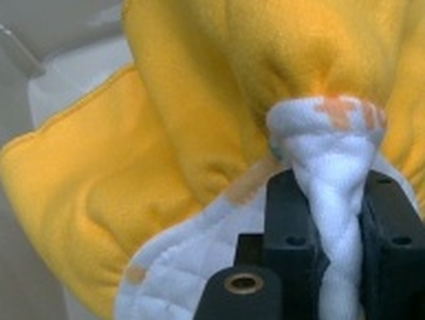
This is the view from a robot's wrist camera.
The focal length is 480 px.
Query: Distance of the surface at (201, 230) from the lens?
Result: 131 millimeters.
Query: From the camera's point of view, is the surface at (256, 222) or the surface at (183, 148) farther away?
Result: The surface at (183, 148).
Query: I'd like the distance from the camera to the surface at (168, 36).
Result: 145 millimeters.
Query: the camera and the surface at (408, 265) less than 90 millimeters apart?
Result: Yes.
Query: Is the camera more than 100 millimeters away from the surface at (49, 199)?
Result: Yes.
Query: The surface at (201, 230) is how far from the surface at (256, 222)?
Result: 23 millimeters.
